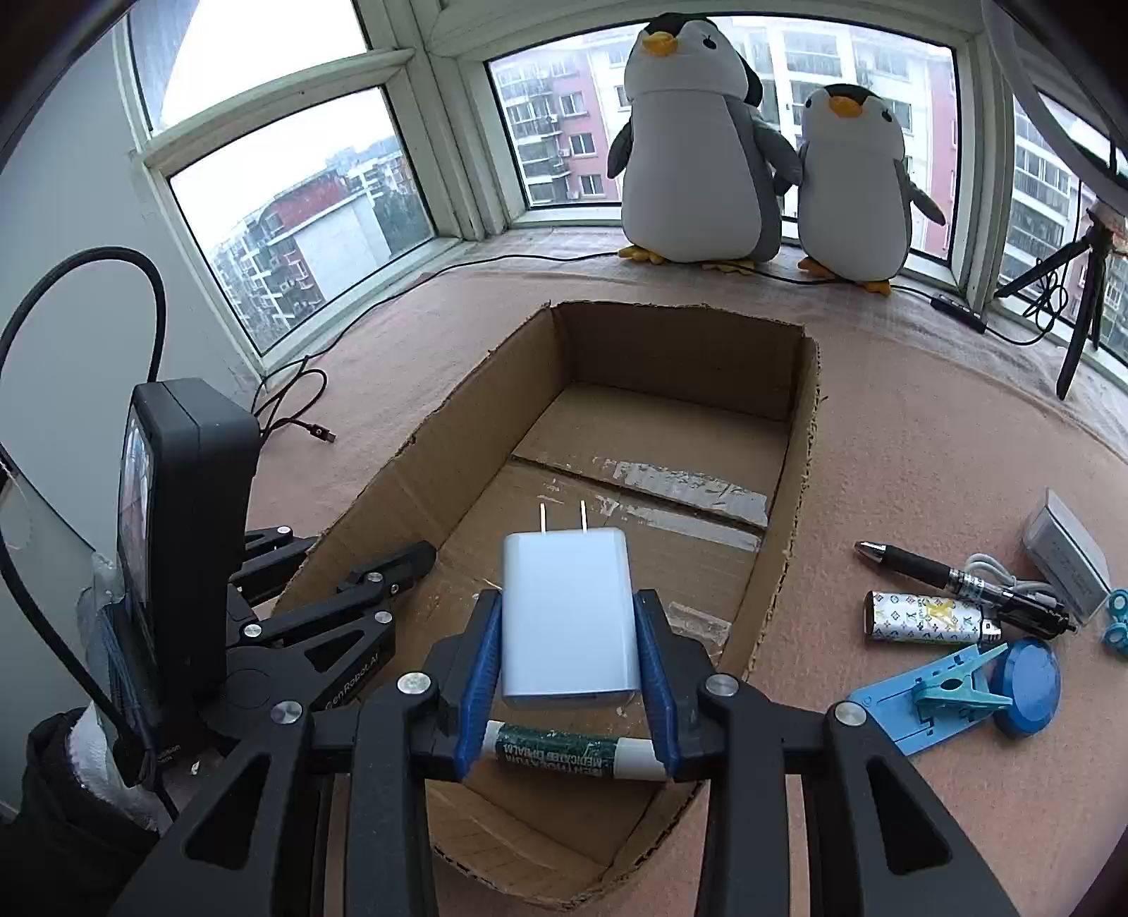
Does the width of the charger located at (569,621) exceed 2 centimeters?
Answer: Yes
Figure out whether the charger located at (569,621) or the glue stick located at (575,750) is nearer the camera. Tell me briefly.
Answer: The charger is in front.
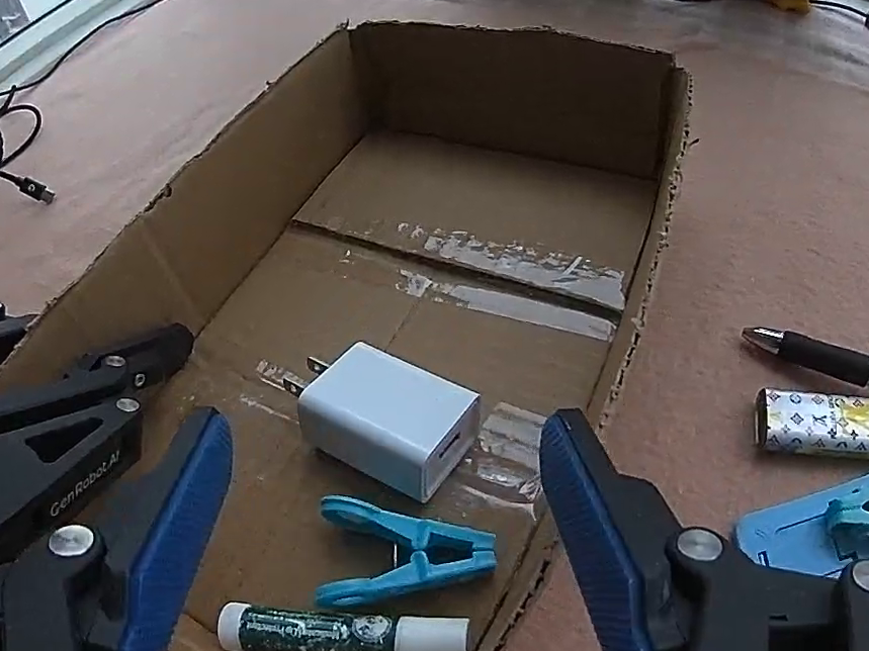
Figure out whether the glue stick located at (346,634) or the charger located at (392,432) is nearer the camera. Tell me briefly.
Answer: The glue stick is in front.
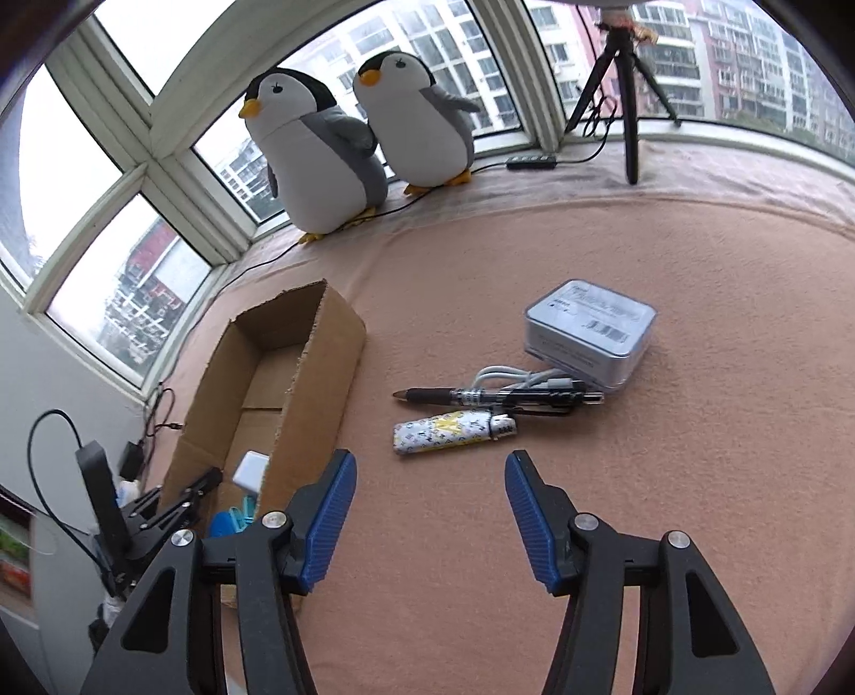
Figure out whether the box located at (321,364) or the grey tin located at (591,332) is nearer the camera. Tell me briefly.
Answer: The grey tin is in front.
